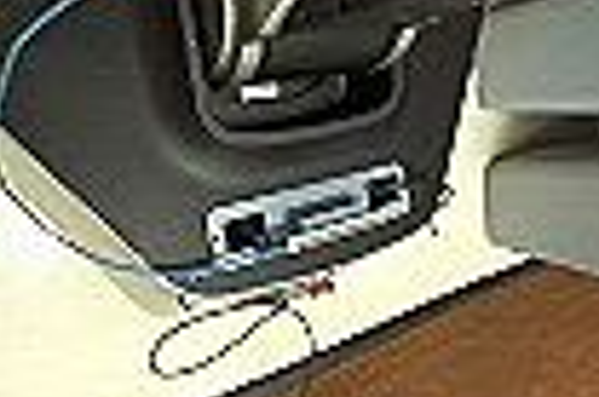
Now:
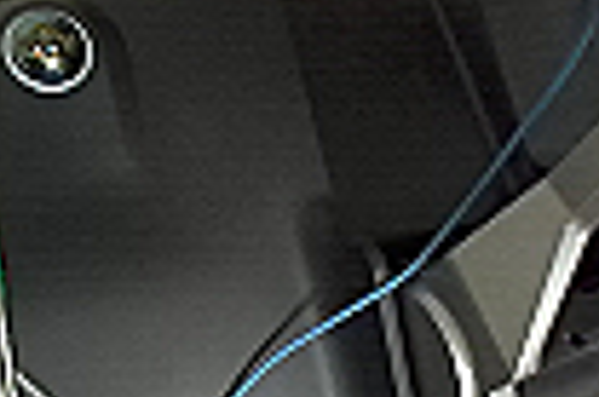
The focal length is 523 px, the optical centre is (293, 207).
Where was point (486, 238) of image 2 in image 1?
out of view
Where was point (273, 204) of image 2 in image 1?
out of view
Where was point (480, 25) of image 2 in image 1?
out of view
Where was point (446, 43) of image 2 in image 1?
out of view
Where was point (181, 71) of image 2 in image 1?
out of view
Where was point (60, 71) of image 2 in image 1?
out of view
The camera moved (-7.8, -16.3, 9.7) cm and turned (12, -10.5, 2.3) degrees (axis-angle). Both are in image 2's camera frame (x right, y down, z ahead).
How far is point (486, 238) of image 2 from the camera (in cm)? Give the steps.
Match in image 1: out of view, so can't triangulate
Depth by eye ≈ 29.8 cm
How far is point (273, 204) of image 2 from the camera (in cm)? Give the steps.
Match in image 1: out of view, so can't triangulate
Depth by eye ≈ 36.5 cm
